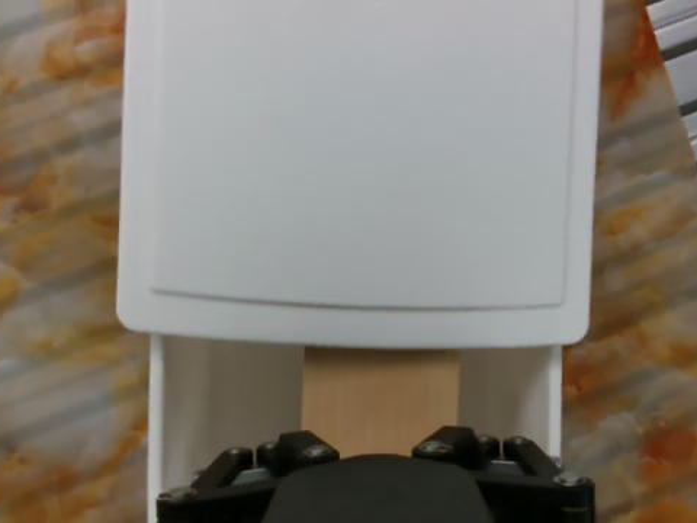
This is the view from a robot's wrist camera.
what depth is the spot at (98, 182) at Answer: Approximately 425 millimeters.
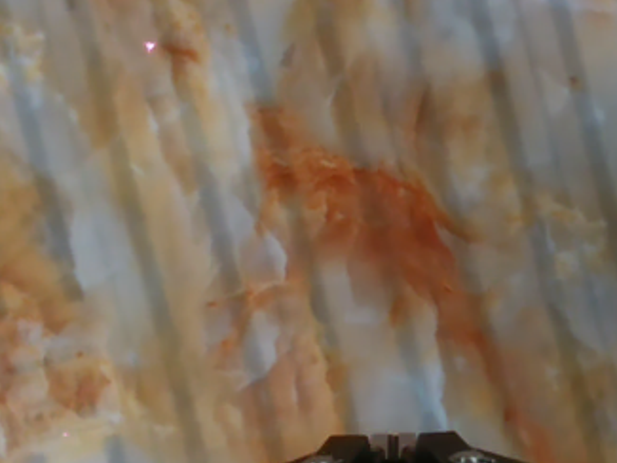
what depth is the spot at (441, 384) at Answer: Approximately 441 millimeters.
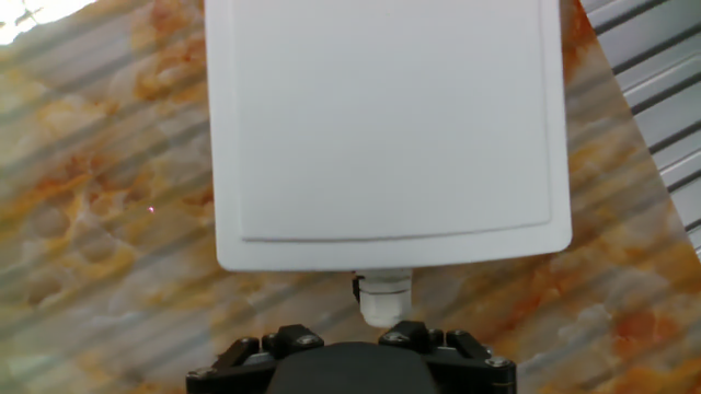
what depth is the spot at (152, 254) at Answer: Approximately 421 millimeters.
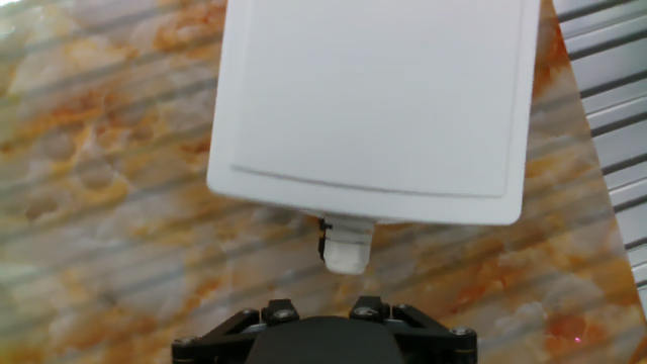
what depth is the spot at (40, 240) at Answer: Approximately 423 millimeters.
